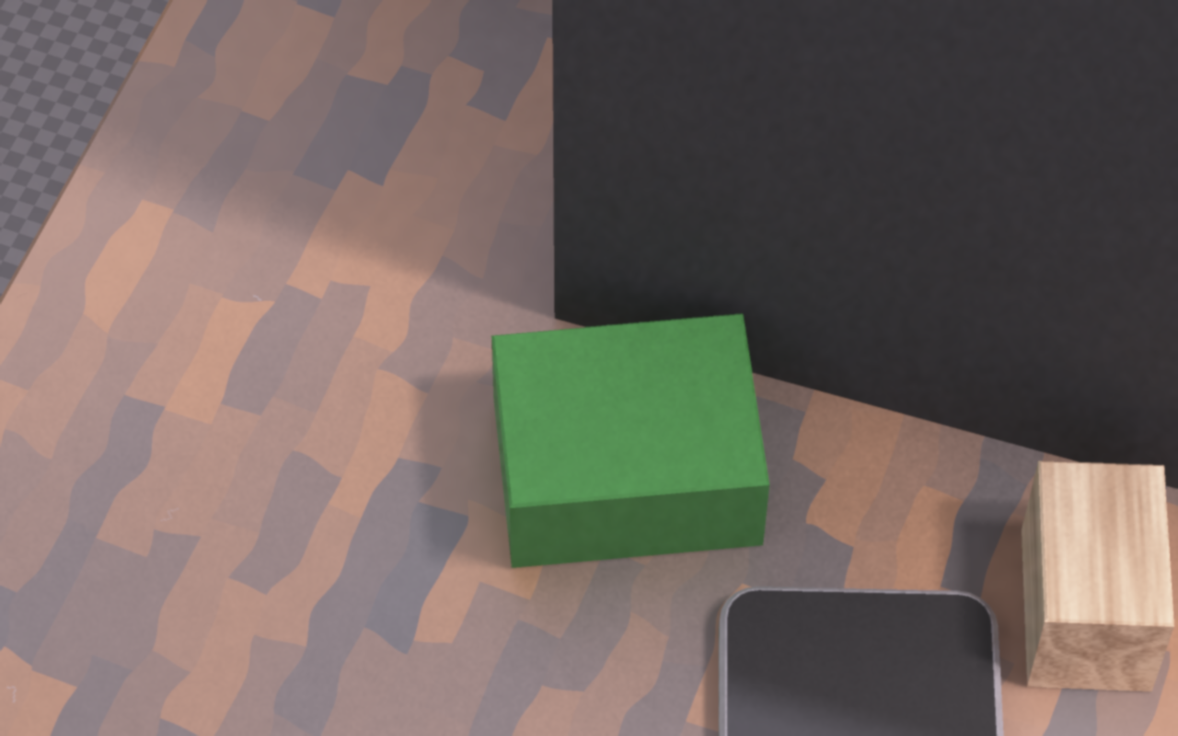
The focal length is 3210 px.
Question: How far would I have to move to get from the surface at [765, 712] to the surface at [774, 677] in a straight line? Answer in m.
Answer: Roughly 0.011 m.

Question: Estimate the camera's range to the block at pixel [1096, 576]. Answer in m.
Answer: Roughly 0.844 m.

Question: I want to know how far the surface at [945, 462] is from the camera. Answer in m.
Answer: Roughly 0.908 m.

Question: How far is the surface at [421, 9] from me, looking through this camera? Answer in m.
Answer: Roughly 0.994 m.

